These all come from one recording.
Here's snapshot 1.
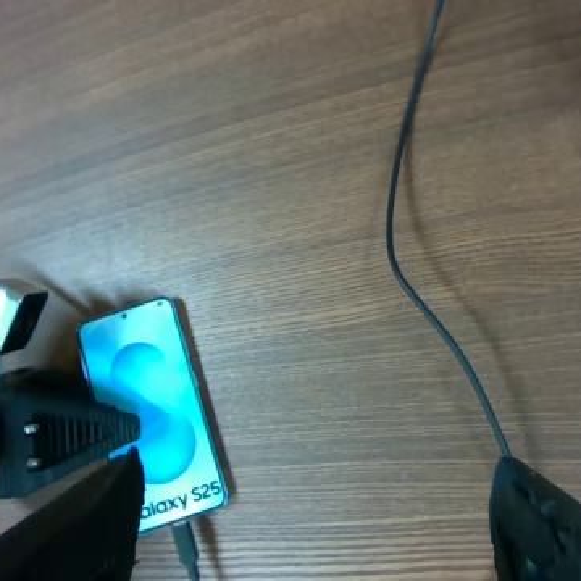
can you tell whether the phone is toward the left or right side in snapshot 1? left
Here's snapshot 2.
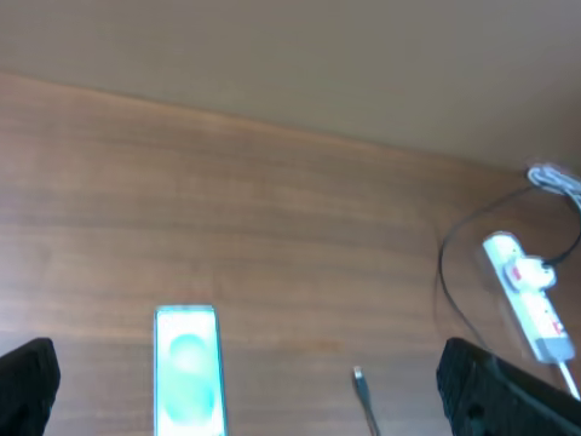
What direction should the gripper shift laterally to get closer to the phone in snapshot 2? left
